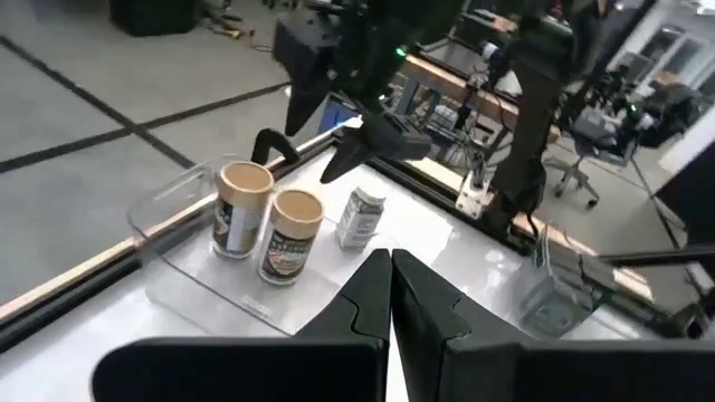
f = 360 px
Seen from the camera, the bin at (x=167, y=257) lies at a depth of forty-three centimetres.
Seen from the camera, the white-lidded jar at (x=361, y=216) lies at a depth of fifty-one centimetres.
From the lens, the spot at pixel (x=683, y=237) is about three hundred forty-one centimetres away.
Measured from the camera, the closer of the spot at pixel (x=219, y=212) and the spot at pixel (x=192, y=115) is the spot at pixel (x=219, y=212).
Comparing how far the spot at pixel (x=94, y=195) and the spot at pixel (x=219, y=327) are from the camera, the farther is the spot at pixel (x=94, y=195).
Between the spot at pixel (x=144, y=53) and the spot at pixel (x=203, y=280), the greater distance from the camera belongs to the spot at pixel (x=144, y=53).
